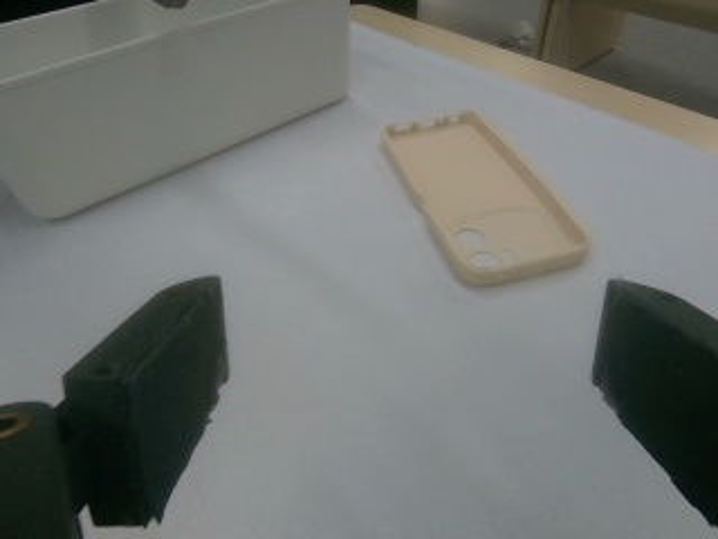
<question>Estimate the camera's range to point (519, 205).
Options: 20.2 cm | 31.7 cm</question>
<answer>31.7 cm</answer>
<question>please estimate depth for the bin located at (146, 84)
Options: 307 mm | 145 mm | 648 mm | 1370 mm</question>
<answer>307 mm</answer>
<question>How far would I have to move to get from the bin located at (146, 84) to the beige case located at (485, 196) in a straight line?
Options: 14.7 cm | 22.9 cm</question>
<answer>22.9 cm</answer>
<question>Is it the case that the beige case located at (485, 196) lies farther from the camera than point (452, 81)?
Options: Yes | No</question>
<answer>No</answer>
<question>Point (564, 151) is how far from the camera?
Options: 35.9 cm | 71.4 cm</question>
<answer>35.9 cm</answer>
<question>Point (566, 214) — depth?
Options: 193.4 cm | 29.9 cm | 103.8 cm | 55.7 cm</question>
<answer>29.9 cm</answer>
